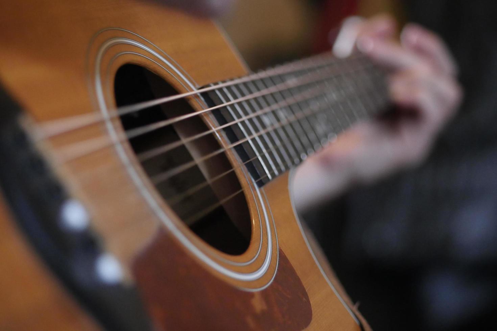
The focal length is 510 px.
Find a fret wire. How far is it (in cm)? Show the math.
Position in the image: (249, 127)
Endpoints: (227, 86), (270, 178)
Size in the image = sqrt((270 - 227)^2 + (178 - 86)^2) = 102 px
Actual size ≈ 5.4 cm
Distance = focal length * actual size / size in the image = 510 * 5.4 / 102 = 27.0 cm
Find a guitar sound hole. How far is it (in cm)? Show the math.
Position in the image: (184, 162)
Endpoints: (123, 66), (242, 252)
Size in the image = sqrt((242 - 123)^2 + (252 - 66)^2) = 221 px
Actual size ≈ 11.1 cm
Distance = focal length * actual size / size in the image = 510 * 11.1 / 221 = 25.6 cm
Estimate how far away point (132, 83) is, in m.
0.253
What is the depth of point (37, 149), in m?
0.187
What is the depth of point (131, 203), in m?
0.200
